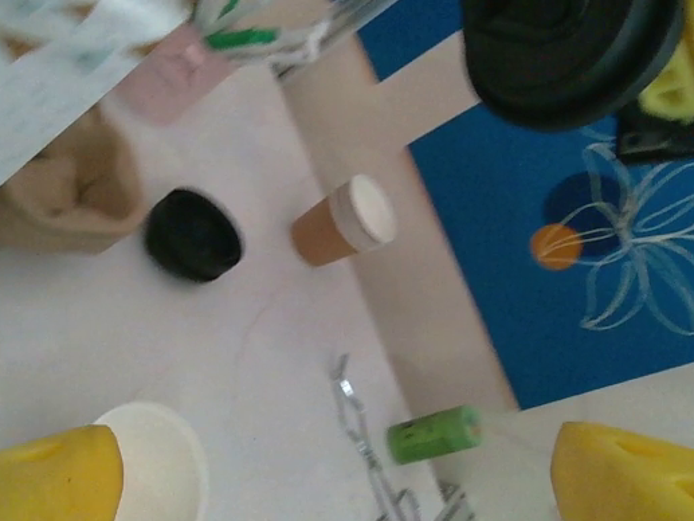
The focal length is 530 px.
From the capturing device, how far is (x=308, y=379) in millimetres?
588

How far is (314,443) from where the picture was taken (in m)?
0.555

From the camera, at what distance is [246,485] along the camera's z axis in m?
0.458

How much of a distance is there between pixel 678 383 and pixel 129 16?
2.327 feet

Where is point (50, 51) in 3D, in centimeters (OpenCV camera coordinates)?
(-10.0, -7.1, 17.3)

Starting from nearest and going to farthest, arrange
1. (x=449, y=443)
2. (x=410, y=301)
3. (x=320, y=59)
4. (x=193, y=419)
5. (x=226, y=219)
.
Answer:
(x=193, y=419)
(x=226, y=219)
(x=449, y=443)
(x=410, y=301)
(x=320, y=59)

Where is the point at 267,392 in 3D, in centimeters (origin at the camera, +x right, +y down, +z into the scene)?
(-7.9, 13.2, 52.7)

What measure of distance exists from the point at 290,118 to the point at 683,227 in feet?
1.810

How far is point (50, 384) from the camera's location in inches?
13.96

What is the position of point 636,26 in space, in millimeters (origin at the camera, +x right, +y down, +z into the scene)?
(100, -81, 183)

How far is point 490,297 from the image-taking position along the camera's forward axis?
2.469 feet

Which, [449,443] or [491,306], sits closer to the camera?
[449,443]

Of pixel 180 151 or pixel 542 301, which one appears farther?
pixel 542 301

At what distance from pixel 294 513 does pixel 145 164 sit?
366mm

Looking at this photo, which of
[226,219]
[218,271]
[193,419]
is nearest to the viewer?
[193,419]

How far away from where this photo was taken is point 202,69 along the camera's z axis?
496 millimetres

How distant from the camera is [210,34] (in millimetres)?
478

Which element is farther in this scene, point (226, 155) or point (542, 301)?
point (542, 301)

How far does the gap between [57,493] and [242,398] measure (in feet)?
1.437

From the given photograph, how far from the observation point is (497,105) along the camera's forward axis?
227mm

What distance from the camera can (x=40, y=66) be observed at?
0.580 ft

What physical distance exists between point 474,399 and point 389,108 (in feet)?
1.490

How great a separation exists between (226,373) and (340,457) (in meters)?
0.174
